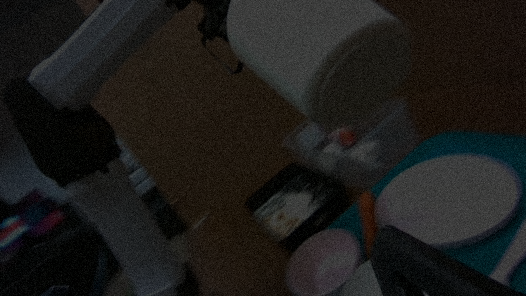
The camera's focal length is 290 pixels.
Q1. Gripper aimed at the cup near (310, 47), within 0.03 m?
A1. No

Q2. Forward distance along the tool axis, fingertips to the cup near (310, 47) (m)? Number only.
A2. 0.067

